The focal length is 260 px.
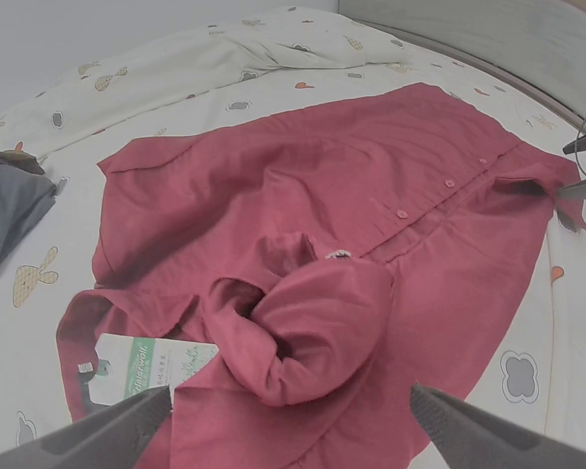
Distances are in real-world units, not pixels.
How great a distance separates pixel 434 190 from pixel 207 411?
0.31 metres

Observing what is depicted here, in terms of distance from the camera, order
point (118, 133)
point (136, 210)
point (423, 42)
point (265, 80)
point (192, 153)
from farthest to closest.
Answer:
1. point (423, 42)
2. point (265, 80)
3. point (118, 133)
4. point (192, 153)
5. point (136, 210)

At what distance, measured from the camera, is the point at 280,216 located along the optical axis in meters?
0.25

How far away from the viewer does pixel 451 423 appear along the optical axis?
5.3cm

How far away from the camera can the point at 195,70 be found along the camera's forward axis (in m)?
0.49

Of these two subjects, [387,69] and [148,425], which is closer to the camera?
[148,425]

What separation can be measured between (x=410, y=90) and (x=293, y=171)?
1.192 ft

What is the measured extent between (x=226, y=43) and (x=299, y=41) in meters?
0.17

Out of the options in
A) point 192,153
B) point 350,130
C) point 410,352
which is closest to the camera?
point 410,352

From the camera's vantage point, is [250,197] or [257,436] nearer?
[257,436]

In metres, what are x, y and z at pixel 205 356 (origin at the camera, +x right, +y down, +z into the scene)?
(-0.062, 0.085, 0.164)

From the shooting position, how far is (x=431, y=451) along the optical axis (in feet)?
0.41

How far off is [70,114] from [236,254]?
57.4 cm

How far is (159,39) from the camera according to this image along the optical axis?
2.310 ft

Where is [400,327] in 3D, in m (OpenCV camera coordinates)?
(0.083, 0.070, 0.182)

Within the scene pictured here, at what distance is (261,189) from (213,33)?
71.0 cm

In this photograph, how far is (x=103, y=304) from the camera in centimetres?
19.0

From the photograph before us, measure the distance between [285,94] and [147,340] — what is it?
47.4 centimetres

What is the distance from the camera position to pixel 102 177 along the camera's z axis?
33.3 centimetres

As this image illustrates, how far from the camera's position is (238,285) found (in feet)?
0.47

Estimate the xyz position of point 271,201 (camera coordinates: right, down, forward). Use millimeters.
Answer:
(-22, -34, 263)

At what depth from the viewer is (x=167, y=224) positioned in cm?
20.8
